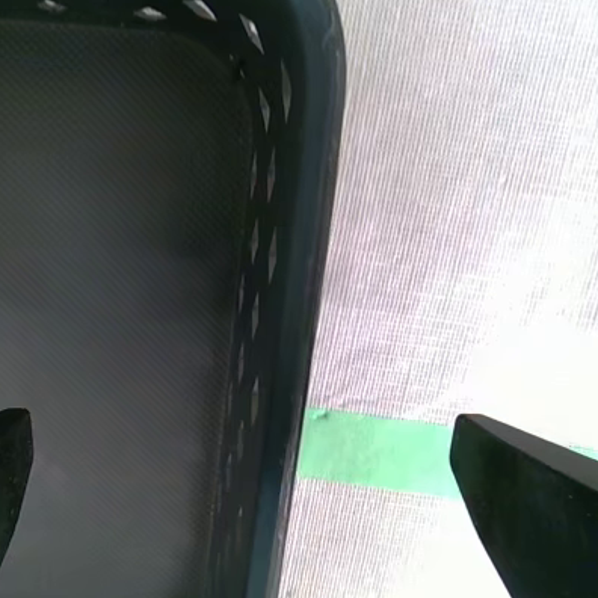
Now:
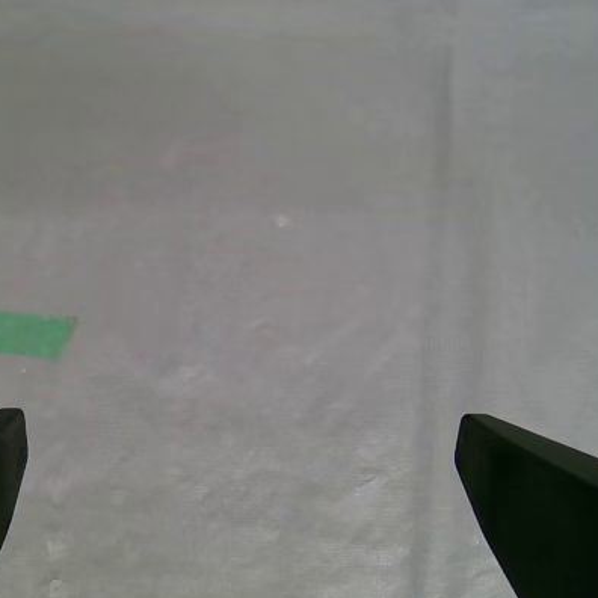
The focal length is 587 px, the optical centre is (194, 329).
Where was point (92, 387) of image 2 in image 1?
out of view
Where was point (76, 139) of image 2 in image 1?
out of view
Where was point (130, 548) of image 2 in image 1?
out of view
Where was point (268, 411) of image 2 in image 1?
out of view
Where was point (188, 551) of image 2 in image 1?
out of view
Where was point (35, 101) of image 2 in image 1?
out of view
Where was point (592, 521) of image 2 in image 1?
on the gripper
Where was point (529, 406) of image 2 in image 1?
out of view
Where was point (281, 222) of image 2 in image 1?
out of view
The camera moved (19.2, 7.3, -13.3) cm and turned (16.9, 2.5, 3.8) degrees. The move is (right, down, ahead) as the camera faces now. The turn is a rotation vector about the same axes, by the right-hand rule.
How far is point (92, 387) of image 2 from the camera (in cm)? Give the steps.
Match in image 1: out of view, so can't triangulate
Depth by eye: about 26.6 cm
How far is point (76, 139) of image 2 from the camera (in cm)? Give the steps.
Match in image 1: out of view, so can't triangulate
Depth by eye: about 27.0 cm
